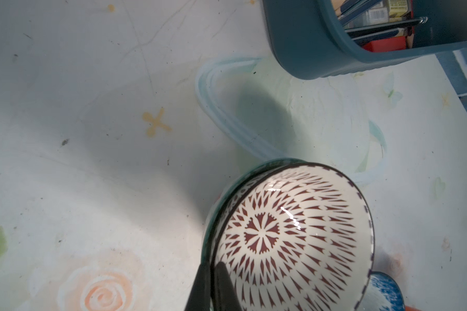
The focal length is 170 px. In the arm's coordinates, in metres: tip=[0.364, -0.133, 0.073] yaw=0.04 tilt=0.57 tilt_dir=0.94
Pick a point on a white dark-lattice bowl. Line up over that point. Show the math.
White dark-lattice bowl: pixel (296, 243)
Where the gripper would land: (212, 264)
Gap right in the picture: about 0.087 m
Gap up in the picture: about -0.013 m, ignoring height (the point only appears above the landing spot because of the viewpoint)
Picture right, in the arm's axes = (cos(yaw), sin(yaw)) = (cos(0.04), sin(0.04)) = (0.999, 0.040)
Picture up, in the arm's axes = (-sin(yaw), cos(yaw)) = (-0.040, 0.999)
Move = gap right * picture right + gap up * picture up = 0.087 * (0.999, 0.040) + (-0.013) * (-0.040, 0.999) = (0.087, -0.010) m
Target = tip + move = (0.364, -0.133) + (0.087, -0.010) = (0.451, -0.143) m
Length of the move = sqrt(0.087^2 + (-0.010)^2) = 0.088 m
Already lined up (within 0.02 m)? 0.088 >= 0.02, so no
